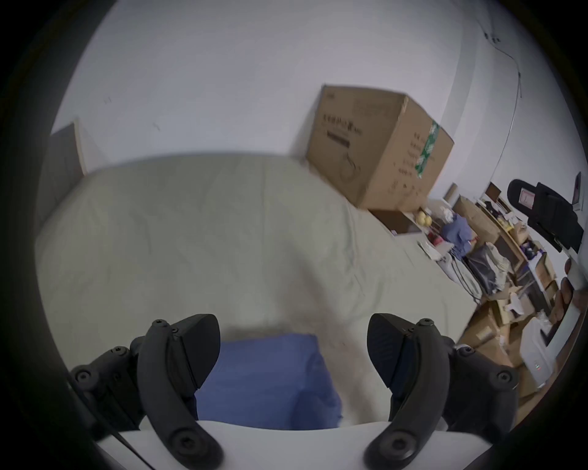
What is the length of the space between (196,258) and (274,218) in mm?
250

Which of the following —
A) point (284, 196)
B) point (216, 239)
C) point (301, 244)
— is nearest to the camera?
point (216, 239)

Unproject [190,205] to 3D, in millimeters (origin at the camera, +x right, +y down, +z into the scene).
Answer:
(-315, -92, 463)

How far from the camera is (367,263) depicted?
45.7cm

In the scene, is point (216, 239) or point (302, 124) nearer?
point (216, 239)

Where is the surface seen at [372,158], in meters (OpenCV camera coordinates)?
(0.304, -0.298, 0.589)

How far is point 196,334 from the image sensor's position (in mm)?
69

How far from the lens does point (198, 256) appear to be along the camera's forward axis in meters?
0.344

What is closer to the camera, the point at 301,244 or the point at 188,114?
the point at 301,244

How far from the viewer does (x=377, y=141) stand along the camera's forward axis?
551 mm

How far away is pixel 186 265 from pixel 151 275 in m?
0.084

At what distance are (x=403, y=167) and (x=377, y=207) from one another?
215mm

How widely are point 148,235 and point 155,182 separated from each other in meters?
0.318

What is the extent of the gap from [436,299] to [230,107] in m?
1.233

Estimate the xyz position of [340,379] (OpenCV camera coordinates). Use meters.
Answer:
(0.079, 0.248, 0.223)

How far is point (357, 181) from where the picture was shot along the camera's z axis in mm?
682

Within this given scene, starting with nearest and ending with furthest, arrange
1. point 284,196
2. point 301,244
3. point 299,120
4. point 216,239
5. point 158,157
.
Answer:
1. point 216,239
2. point 301,244
3. point 284,196
4. point 158,157
5. point 299,120

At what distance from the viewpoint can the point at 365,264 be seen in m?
0.451

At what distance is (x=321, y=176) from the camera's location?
86.3 cm

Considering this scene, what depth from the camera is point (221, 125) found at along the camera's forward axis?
0.776 m

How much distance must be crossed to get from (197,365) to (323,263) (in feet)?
1.245

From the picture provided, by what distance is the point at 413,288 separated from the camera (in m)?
0.420

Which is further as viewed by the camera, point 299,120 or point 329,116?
point 299,120
